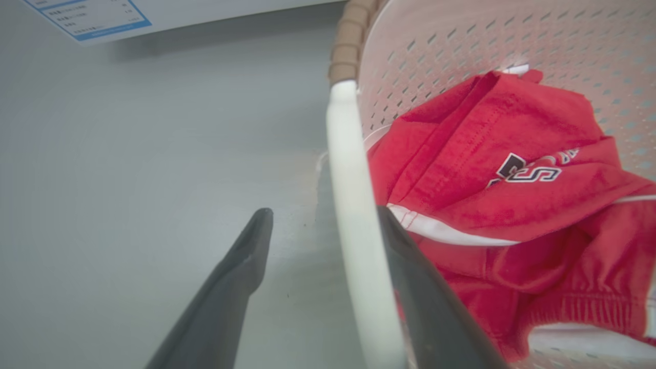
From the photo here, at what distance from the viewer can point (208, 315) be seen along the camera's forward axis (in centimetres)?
6.3

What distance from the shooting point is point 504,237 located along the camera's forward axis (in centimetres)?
14.8

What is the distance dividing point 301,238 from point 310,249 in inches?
0.54

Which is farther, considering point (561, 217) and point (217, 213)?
point (217, 213)

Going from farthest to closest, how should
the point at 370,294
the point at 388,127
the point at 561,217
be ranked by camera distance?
the point at 388,127 → the point at 561,217 → the point at 370,294

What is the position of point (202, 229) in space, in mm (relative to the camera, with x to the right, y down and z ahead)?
(-117, 31, 230)

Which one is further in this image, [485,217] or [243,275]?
[485,217]

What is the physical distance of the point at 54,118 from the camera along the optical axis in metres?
0.237

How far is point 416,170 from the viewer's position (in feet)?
0.602

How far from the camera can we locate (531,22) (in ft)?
0.474

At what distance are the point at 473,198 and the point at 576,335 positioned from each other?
0.111 m

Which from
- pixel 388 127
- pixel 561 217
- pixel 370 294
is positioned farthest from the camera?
pixel 388 127

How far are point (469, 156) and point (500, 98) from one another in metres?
0.039

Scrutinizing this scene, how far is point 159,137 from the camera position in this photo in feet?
0.775

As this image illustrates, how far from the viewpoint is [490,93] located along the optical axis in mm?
154

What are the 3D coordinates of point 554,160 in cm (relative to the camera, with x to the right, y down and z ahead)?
(13.3, -2.1, 14.3)

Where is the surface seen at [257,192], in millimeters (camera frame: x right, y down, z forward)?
(-67, -3, 233)

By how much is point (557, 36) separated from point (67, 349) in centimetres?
47.8

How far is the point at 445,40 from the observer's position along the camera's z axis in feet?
0.460

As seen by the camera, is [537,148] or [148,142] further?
[148,142]

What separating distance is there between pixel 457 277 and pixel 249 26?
291mm

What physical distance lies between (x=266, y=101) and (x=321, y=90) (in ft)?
0.176

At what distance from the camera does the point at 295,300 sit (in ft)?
0.735
